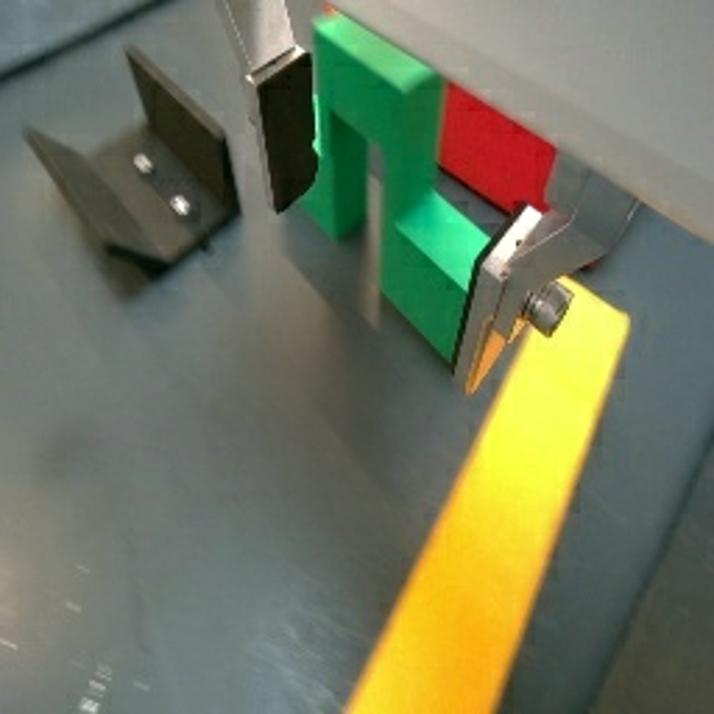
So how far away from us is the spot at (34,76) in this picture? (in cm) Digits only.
38.8
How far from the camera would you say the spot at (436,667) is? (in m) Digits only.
0.142
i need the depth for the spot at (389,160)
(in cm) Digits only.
20.6
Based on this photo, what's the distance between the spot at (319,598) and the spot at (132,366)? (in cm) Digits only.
14.3
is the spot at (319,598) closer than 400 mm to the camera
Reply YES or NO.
YES
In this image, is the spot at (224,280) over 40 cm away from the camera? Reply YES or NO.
NO
